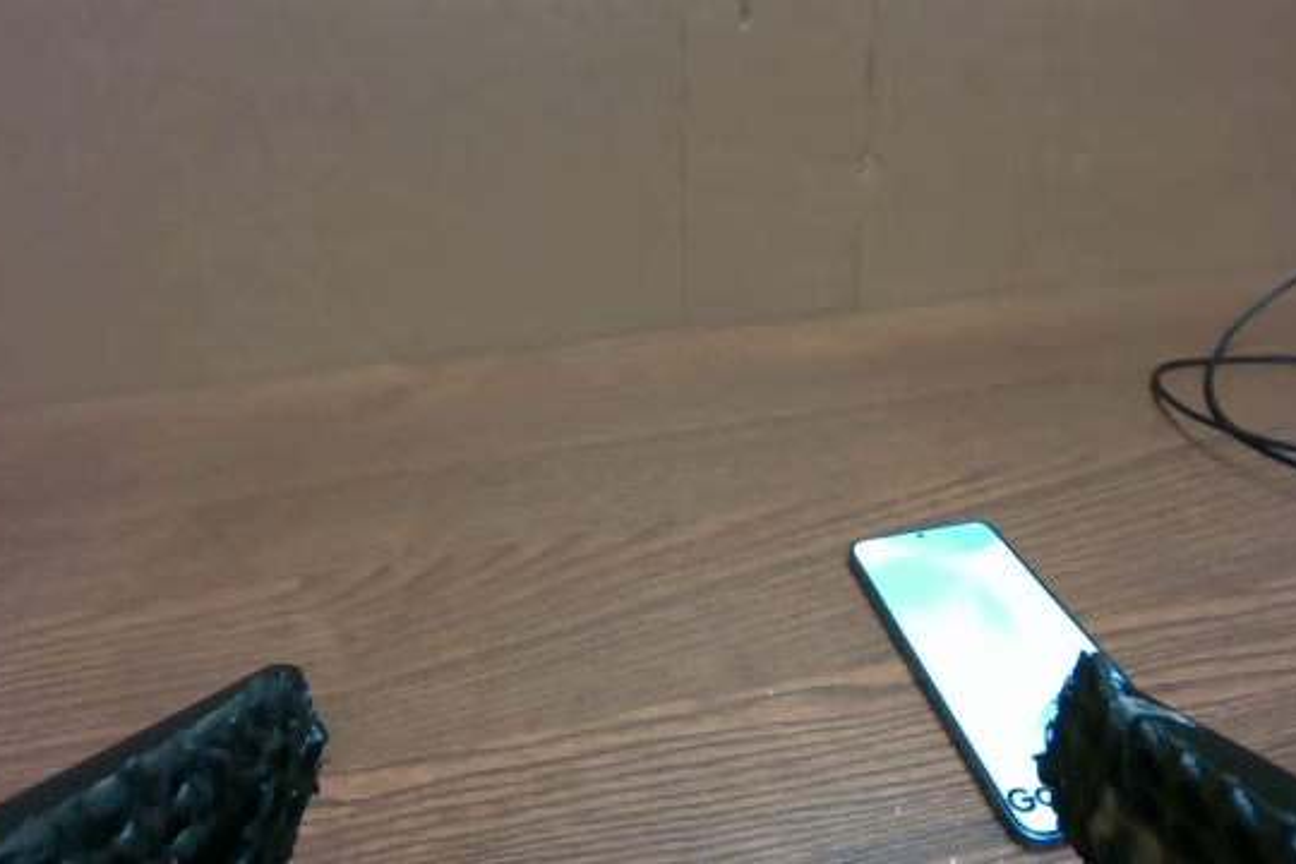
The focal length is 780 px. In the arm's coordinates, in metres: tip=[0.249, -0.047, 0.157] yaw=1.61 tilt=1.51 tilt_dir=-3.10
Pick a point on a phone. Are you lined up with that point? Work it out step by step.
Phone: pixel (992, 639)
Where the gripper would land if lowered straight down: below the image
Error right in the image ≈ 0.121 m
Error up in the image ≈ 0.169 m
Image right, in the arm's axes = (cos(yaw), sin(yaw)) = (cos(1.61), sin(1.61)) = (-0.039, 0.999)
Image up, in the arm's axes = (-sin(yaw), cos(yaw)) = (-0.999, -0.039)
Move = error right × image right + error up × image up = 0.121 × (-0.039, 0.999) + 0.169 × (-0.999, -0.039) = (-0.174, 0.114) m
New position = tip + move = (0.249, -0.047) + (-0.174, 0.114) = (0.075, 0.067) m
Length of the move = √((-0.174)² + 0.114²) = 0.208 m
Lined up (within 0.02 m)? 0.208 ≥ 0.02, so no
